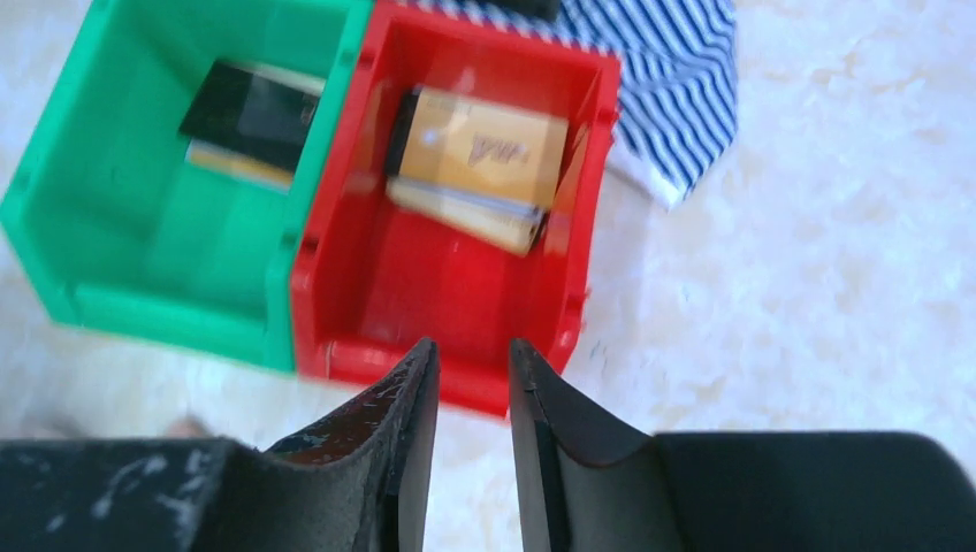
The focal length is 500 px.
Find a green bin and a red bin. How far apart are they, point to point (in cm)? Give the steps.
Green bin: pixel (153, 242), depth ≈ 27.8 cm
Red bin: pixel (401, 281), depth ≈ 28.4 cm
Offset across the image ≈ 14.1 cm
Depth offset = 28.4 − 27.8 = 0.6 cm
Distance = √(offset across the image² + depth offset²) = √(14.1² + 0.6²) = 14.1 cm
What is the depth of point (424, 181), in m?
0.270
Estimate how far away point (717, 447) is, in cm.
3.4
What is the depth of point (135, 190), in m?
0.259
